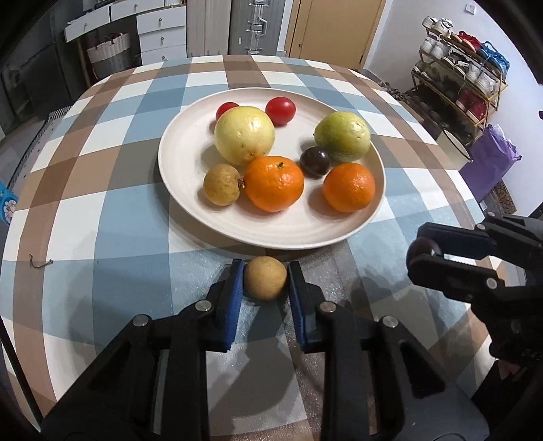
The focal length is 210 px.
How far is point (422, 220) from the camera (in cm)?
17.8
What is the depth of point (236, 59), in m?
0.355
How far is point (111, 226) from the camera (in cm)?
13.2
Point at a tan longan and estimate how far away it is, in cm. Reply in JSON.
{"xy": [265, 278], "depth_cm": 10.9}
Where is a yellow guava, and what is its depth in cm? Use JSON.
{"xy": [244, 134], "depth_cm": 13.5}
